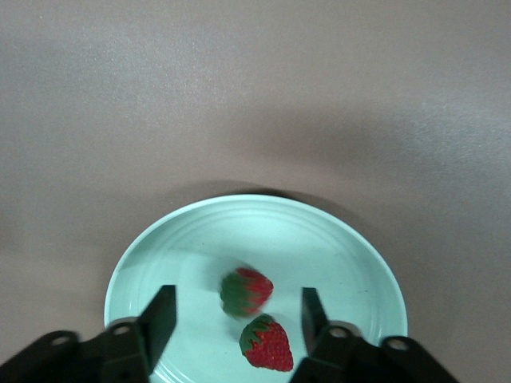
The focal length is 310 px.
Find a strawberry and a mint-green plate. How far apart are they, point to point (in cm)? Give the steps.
Strawberry: at (263, 339), depth ≈ 20.2 cm
Mint-green plate: at (299, 245), depth ≈ 20.5 cm
Offset in the image plane ≈ 6.6 cm
Depth offset = 20.5 − 20.2 = 0.3 cm
Straight-line distance = √(offset in the image plane² + depth offset²) = √(6.6² + 0.3²) = 6.6 cm
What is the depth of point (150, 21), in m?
0.18
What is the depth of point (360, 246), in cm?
18.6
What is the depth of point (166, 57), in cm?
18.5
